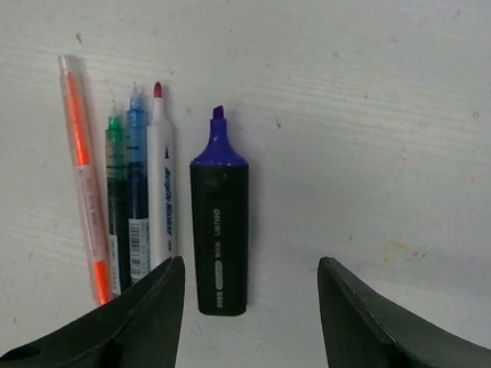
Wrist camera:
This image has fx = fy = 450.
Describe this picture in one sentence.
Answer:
Several pens and markers in different colours lie side by side on a pale surface, with two dark gripper fingers at the bottom edge.
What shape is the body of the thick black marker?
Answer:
A long rectangle
The black highlighter at 222,233 — how long is it? Answer in a sentence.
Answer:
I make the black highlighter at 222,233 about 97 mm.
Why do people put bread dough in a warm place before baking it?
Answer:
The warmth helps the yeast make the dough rise.
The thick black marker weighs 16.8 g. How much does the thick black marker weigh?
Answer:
The thick black marker weighs 16.8 g.
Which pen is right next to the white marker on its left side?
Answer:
The blue pen is right next to the white marker on its left.
